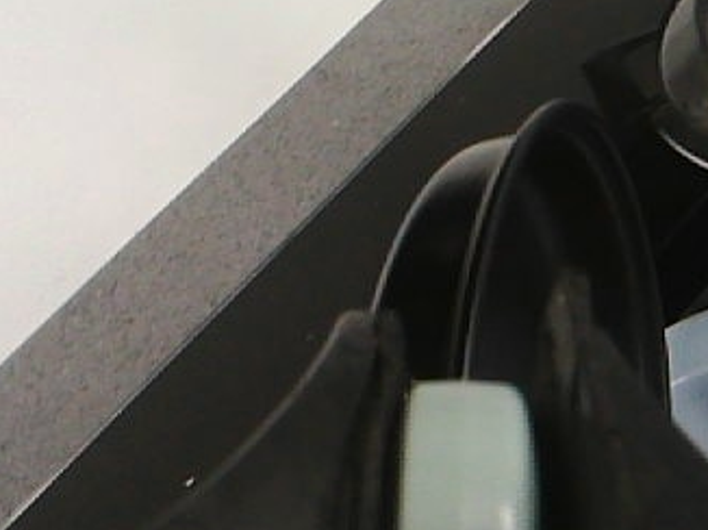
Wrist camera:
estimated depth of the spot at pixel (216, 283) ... 59 centimeters.
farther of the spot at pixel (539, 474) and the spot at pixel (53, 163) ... The spot at pixel (53, 163).
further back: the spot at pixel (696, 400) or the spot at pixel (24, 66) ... The spot at pixel (24, 66).
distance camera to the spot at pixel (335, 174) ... 59 centimeters.
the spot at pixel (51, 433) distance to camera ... 58 centimeters.
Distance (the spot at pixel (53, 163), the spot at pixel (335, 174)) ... 15 centimeters.
